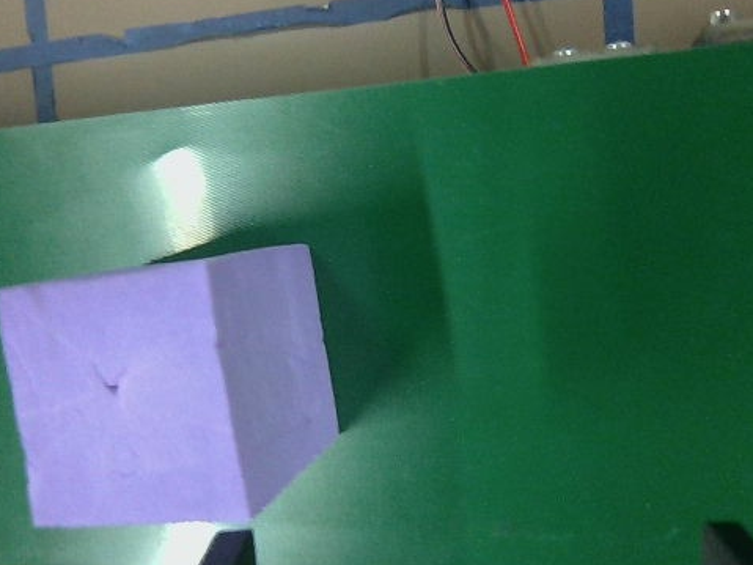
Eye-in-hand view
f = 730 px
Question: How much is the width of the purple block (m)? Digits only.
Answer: 0.081

